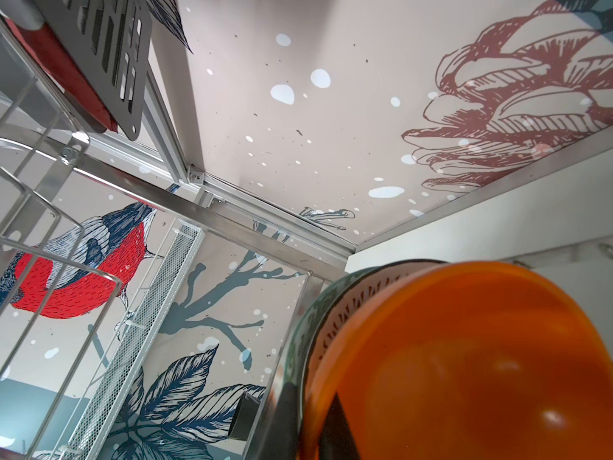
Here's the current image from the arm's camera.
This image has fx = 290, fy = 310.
(1) From this vantage point, how far off is the point at <172, 9> in meters?
Solution: About 0.306 m.
(2) camera to the point at <356, 175> distance pls
(Unit: meters)
Solution: About 0.437 m.
(3) The point at <398, 171> is less than 0.27 m from camera, true? True or false?
Solution: false
(4) What's the camera depth reading for the point at <606, 279> in meters?
Solution: About 0.165 m from the camera.
